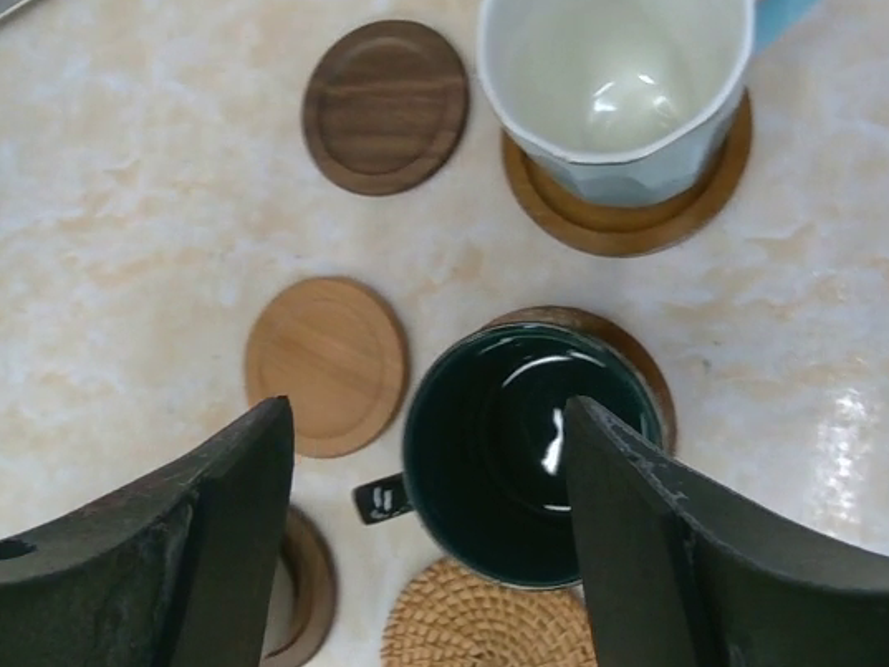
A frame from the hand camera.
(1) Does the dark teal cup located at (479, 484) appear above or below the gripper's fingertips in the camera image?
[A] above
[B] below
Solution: [B]
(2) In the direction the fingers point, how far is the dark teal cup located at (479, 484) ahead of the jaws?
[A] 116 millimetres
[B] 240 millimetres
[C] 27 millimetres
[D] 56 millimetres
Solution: [D]
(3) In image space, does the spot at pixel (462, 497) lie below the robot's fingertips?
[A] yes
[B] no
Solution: [A]
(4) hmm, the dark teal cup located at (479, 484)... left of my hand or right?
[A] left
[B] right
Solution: [B]
